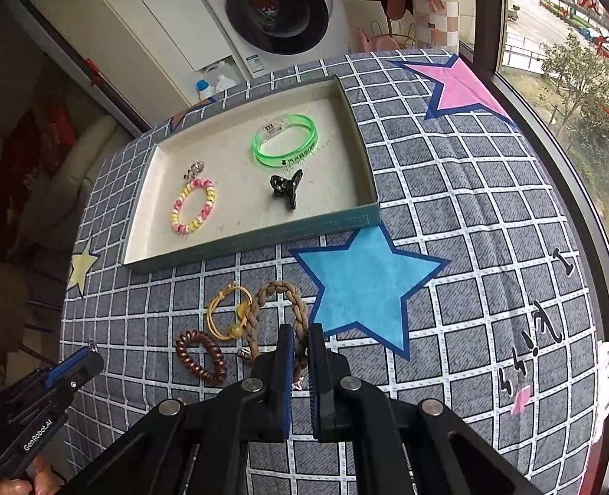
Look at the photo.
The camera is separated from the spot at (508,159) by 21.7cm.
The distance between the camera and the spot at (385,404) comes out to 6.1cm.
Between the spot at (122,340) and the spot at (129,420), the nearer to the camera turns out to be the spot at (129,420).
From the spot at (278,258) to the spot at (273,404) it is 18.4cm.
